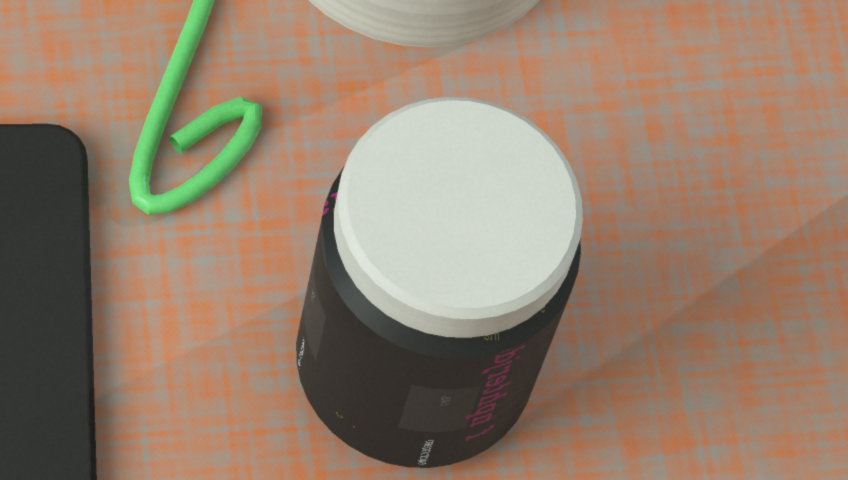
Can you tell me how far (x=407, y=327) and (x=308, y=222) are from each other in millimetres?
108

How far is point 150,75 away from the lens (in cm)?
85.2

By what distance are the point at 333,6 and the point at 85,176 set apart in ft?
0.290

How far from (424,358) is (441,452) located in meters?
0.062

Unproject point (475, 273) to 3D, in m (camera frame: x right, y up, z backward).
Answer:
(0.012, -0.008, -0.727)

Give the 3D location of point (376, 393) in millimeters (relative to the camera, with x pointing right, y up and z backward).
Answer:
(-12, -39, -768)

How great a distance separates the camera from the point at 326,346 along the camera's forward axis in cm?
77.2

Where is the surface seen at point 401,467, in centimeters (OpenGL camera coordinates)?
(-0.6, -6.0, -81.1)

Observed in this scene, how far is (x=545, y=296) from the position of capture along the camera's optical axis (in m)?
0.733

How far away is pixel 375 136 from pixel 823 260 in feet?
0.557

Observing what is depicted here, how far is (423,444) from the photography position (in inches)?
31.10

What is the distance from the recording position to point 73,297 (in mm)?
812

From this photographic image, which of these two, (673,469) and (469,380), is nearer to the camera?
(469,380)

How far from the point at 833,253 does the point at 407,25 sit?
135mm

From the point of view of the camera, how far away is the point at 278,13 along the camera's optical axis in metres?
0.865

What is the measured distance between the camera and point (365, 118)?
0.854 meters

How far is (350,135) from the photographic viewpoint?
0.851 metres

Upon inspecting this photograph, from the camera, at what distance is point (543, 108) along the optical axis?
862mm

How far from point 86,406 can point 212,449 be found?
3.5cm

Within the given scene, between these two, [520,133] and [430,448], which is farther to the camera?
[430,448]

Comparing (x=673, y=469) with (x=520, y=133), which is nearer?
(x=520, y=133)
